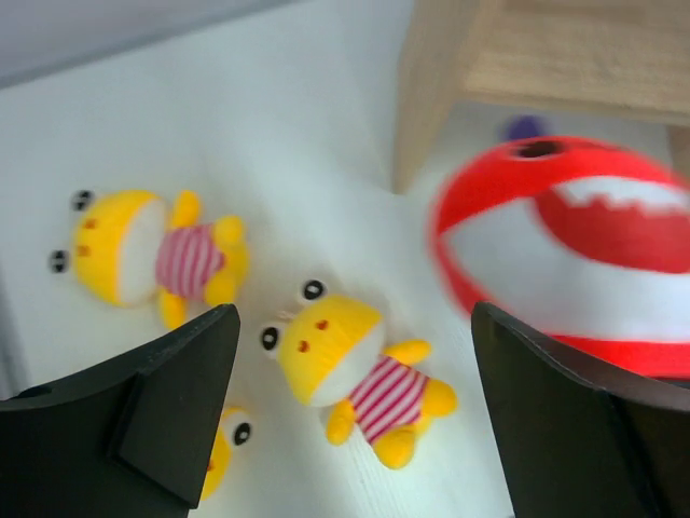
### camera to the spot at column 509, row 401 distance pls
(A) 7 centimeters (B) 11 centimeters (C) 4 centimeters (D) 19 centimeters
(B)

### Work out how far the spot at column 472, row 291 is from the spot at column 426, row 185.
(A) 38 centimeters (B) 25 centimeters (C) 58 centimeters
(A)

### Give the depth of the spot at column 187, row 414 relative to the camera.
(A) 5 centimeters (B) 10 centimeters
(B)

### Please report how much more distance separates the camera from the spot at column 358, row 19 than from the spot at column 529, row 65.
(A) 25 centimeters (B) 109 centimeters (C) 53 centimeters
(A)

